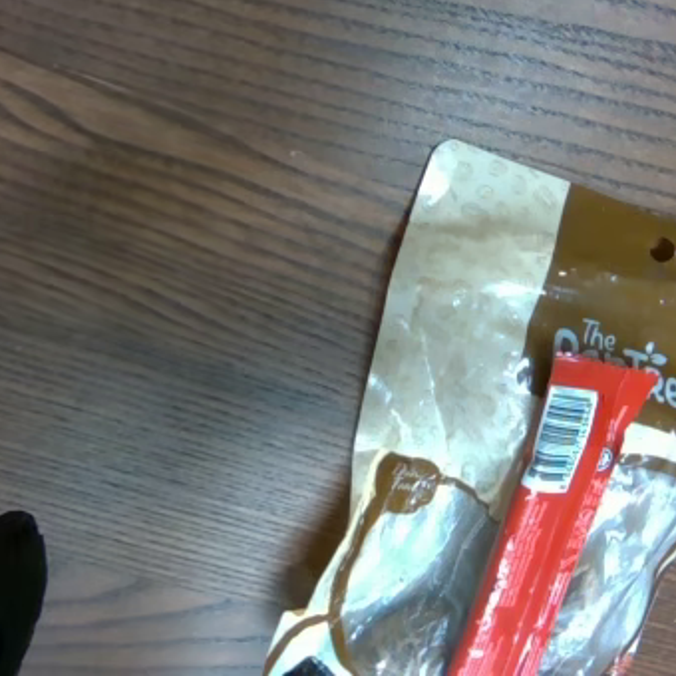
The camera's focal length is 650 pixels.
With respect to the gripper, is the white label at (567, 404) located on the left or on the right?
It's right for the white label at (567, 404).
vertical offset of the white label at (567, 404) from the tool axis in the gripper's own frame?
Go 3.1 cm down.
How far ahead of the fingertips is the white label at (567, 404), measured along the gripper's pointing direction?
8.4 cm or so.
